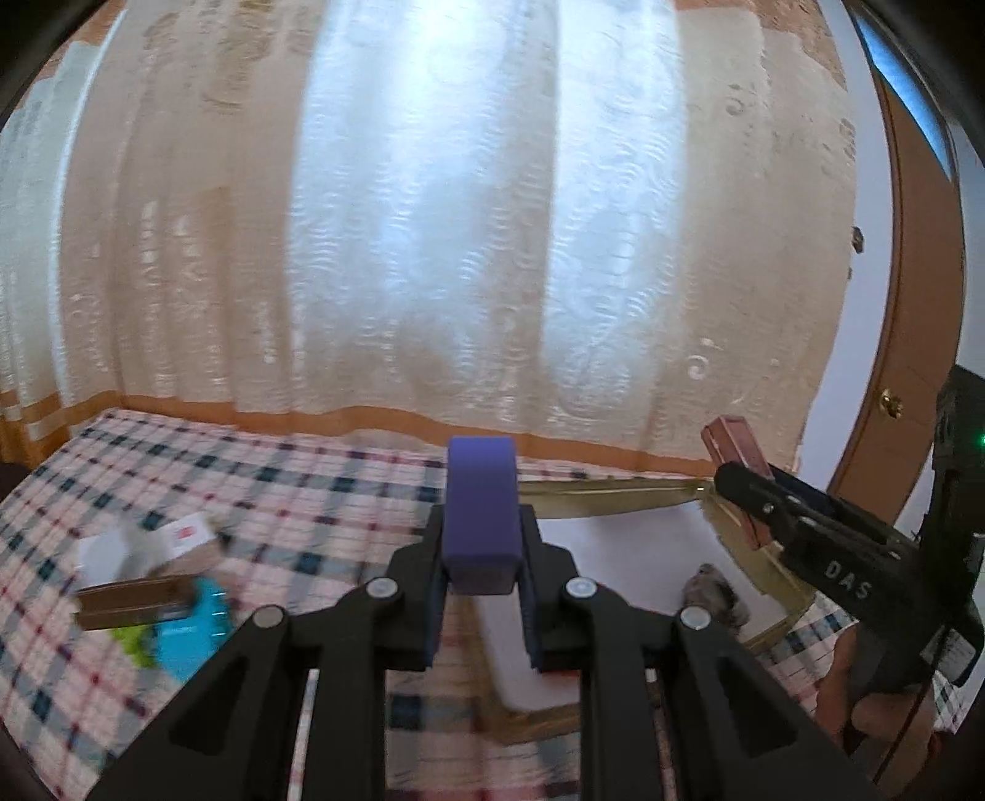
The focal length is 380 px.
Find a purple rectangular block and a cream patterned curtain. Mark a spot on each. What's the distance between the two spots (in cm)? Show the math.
Purple rectangular block: pixel (479, 504), depth ≈ 9.7 cm
Cream patterned curtain: pixel (430, 215), depth ≈ 34.2 cm
Gap across the image ≈ 23.8 cm
Depth gap = 34.2 - 9.7 = 24.5 cm
Total distance = √(gap across the image² + depth gap²) = √(23.8² + 24.5²) = 34.2 cm
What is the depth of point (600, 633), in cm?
6.4
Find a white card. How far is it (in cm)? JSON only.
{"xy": [185, 533], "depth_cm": 21.2}
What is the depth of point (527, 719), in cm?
13.6
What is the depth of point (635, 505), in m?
0.363
